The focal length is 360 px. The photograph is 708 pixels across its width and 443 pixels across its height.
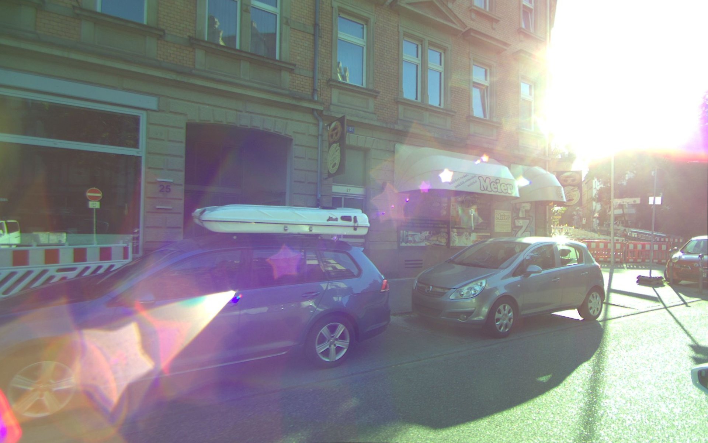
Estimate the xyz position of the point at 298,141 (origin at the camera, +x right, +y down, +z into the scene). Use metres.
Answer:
(-1.51, -2.06, 9.36)

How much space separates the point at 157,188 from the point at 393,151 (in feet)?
20.6

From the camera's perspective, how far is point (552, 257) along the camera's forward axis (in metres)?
6.41

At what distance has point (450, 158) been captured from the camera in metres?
10.6

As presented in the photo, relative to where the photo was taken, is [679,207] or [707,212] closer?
[707,212]

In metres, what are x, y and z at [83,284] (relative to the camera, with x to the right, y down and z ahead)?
(-2.81, 0.59, 3.73)

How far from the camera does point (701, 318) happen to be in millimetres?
6680

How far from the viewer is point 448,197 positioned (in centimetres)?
1396

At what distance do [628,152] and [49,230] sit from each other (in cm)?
7008

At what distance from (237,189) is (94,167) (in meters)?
4.29

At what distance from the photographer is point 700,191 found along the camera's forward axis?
34.0 metres

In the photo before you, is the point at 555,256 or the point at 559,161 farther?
the point at 559,161

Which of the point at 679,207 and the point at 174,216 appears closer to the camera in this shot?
the point at 174,216

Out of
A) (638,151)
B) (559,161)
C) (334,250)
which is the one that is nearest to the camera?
(334,250)

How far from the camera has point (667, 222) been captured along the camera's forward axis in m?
40.6

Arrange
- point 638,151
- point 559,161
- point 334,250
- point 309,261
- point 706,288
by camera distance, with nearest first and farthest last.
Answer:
point 309,261 → point 334,250 → point 706,288 → point 559,161 → point 638,151

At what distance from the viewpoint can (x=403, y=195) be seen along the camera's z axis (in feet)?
36.2

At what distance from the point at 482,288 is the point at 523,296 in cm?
92

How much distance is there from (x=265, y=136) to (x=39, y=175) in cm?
668

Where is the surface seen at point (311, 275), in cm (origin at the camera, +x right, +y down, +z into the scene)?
(-55, 59, 440)

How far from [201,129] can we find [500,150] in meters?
10.3

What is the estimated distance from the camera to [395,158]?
1076cm

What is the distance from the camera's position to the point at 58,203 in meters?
11.0
